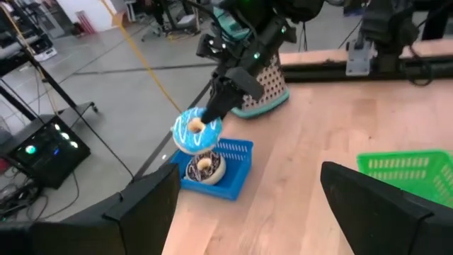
Question: My fingers vs the donut at (195, 135): how far apart, left to right?
1: 6.5 cm left
2: 6.5 cm right
Answer: 1: 6.5 cm left

Question: Would the donut at (195, 135) remain out ahead of the end effector after it moves 38 cm forward?
1: No
2: Yes
Answer: 1: No

Question: How far would my fingertips travel in a straight line to get to the basket at (233, 149)?
1: 59.6 cm
2: 35.3 cm
Answer: 2: 35.3 cm

